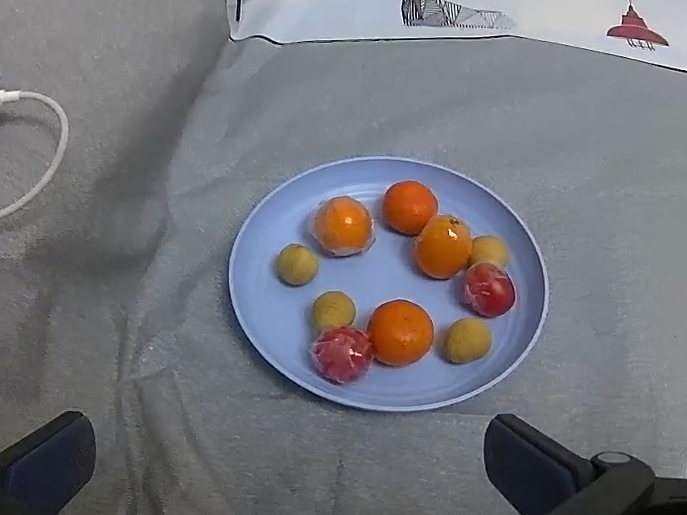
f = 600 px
How far does the camera sit from the red tomato @ (487, 286)? Use mm. 348 millimeters
how far apart the light blue plate @ (272, 312) and the red tomato @ (487, 286)
Use mm. 132 millimeters
Check whether the light blue plate @ (272, 312) measures more than 100 millimeters from side to side. True or false? true
How wide is the red tomato @ (487, 286) where the fingers would close on it? Use mm. 35 millimeters
